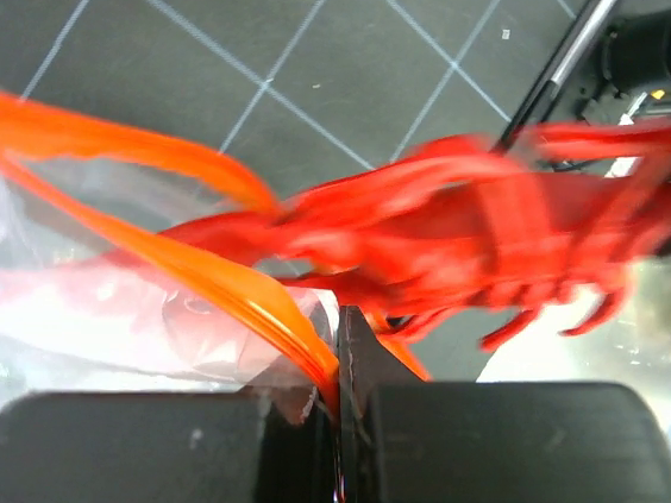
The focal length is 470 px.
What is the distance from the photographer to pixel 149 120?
296 millimetres

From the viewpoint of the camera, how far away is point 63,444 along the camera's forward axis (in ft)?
0.12

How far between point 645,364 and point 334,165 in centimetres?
44.1

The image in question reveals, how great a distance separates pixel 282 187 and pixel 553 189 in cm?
22.1

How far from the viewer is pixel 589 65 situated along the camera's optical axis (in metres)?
0.39

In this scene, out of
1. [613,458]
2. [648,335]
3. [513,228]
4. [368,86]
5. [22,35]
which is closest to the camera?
[613,458]

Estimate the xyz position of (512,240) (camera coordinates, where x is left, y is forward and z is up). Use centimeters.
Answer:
(-5.5, 14.4, 0.3)

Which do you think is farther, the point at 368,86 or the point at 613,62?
the point at 613,62

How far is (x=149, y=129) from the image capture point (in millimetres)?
296

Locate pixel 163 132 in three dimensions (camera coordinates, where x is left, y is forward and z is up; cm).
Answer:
(11.0, 30.0, 7.6)

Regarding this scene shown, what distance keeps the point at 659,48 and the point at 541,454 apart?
16.72 inches

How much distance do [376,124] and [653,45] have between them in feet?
0.73

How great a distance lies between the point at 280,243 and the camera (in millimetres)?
144

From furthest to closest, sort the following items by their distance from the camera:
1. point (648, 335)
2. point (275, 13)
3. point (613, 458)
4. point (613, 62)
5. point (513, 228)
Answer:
point (648, 335), point (613, 62), point (275, 13), point (513, 228), point (613, 458)

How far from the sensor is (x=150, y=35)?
11.23 inches

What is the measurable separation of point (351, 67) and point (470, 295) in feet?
0.74

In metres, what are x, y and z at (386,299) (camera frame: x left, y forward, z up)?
(-0.019, 0.171, -0.017)

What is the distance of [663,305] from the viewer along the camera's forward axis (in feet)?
1.66

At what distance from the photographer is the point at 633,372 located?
0.52 m

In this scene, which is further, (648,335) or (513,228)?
(648,335)

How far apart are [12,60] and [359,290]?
24.6 centimetres

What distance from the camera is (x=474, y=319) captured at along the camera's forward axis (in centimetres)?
41.7

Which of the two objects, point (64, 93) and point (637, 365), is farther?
point (637, 365)
